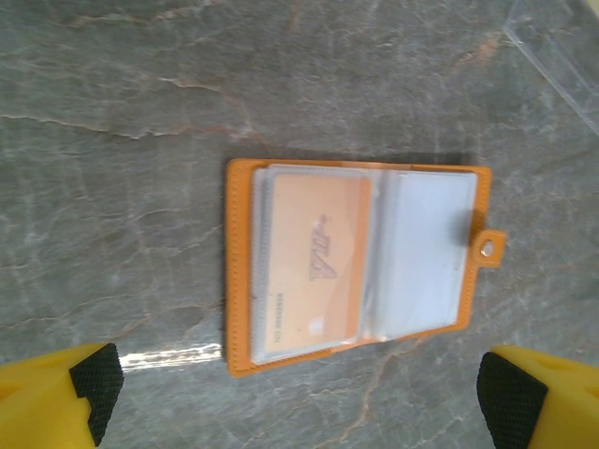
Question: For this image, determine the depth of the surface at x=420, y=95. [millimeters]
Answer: Its depth is about 202 mm.

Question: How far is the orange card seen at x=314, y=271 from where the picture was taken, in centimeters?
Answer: It's 18.2 cm away.

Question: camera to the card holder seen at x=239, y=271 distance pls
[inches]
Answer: Its depth is about 6.7 in.

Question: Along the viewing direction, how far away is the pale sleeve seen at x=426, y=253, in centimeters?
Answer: The depth is 20.8 cm.

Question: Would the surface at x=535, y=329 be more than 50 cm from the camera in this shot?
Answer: nope

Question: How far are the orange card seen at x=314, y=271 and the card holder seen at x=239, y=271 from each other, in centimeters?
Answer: Looks like 3.7 cm.

